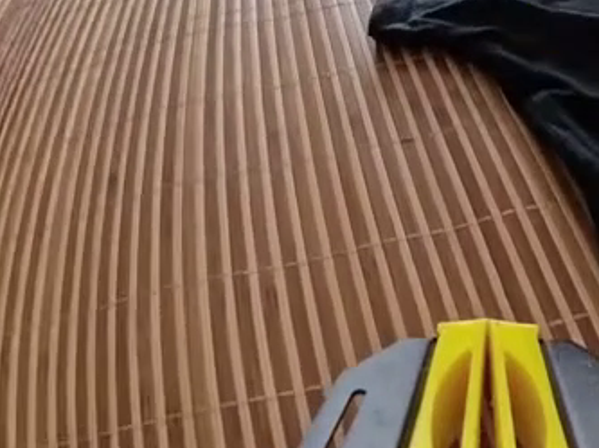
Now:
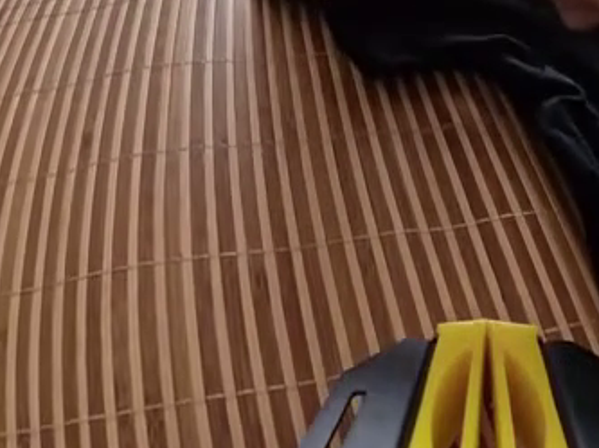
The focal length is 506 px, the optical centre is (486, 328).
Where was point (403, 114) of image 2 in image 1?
[405, 122]
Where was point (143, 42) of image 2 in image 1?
[159, 84]
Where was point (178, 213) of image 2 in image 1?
[195, 238]
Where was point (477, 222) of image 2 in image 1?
[479, 221]
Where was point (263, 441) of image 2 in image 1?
[273, 444]
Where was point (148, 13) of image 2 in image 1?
[163, 57]
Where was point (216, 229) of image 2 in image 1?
[229, 250]
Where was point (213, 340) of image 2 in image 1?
[227, 353]
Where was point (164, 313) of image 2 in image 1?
[184, 331]
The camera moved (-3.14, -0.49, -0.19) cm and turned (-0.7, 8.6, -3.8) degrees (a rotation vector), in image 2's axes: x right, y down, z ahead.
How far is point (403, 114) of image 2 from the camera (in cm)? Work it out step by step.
In image 1: (405, 122)
Lens distortion: too large to triangulate
Estimated depth ≈ 25.1 cm
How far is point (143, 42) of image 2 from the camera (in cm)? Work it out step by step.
In image 1: (159, 84)
Lens distortion: too large to triangulate
Estimated depth ≈ 22.2 cm
